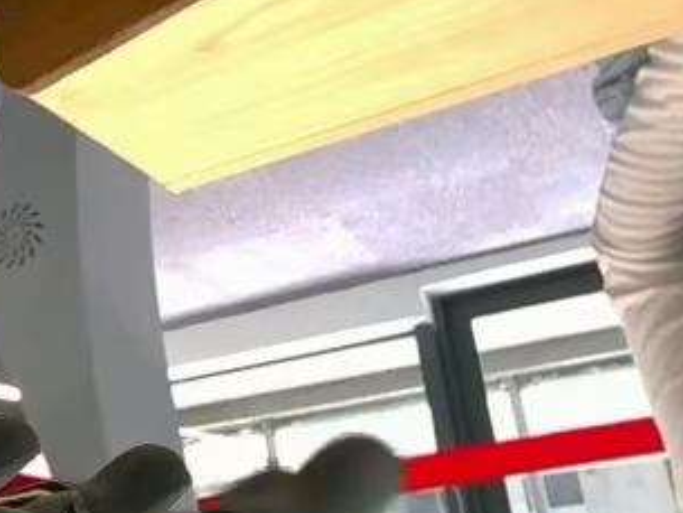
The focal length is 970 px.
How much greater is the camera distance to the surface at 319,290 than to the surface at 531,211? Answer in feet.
Roughly 1.6 ft.

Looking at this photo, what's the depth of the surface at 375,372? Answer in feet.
Roughly 13.0 ft.

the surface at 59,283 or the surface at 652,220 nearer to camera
The surface at 652,220.

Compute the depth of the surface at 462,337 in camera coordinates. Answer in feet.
Roughly 11.9 ft.

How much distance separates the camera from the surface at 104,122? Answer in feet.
Roughly 1.6 ft.

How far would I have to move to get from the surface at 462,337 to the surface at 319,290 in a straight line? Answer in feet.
Roughly 1.7 ft.

